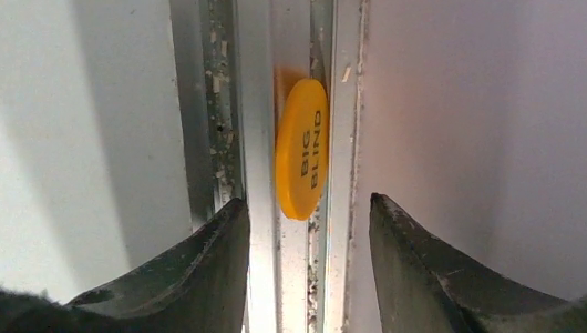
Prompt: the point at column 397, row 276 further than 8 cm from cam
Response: Yes

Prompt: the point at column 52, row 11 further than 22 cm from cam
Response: No

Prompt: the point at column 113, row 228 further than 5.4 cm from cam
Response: Yes

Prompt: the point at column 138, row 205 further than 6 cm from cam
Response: Yes

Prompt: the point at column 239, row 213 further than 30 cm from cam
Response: No

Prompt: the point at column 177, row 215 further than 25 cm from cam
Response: No

